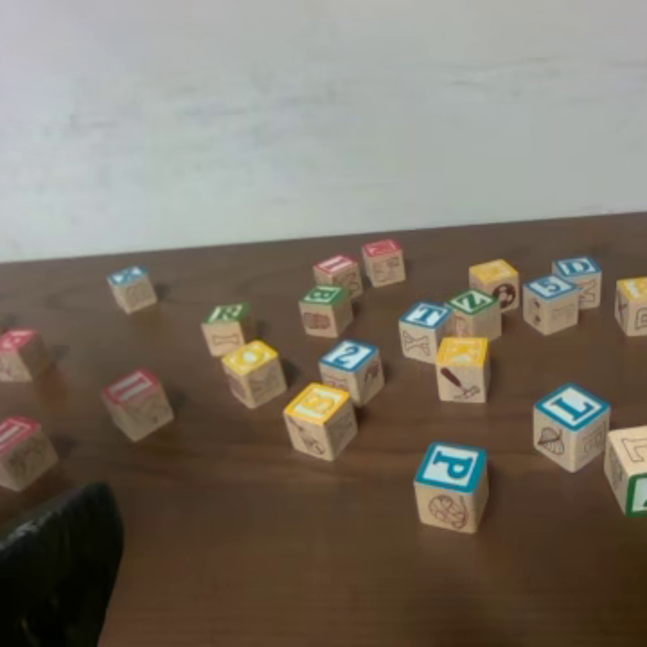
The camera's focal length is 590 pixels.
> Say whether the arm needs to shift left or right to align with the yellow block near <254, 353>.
left
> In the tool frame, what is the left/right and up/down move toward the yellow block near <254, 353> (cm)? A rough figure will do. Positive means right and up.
[-11, -11]
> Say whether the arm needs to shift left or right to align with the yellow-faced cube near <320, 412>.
left
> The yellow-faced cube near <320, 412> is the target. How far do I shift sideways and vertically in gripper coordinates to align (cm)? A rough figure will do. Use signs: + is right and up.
[-5, -12]
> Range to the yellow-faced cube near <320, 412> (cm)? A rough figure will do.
34
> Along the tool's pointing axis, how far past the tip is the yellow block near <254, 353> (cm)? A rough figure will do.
28
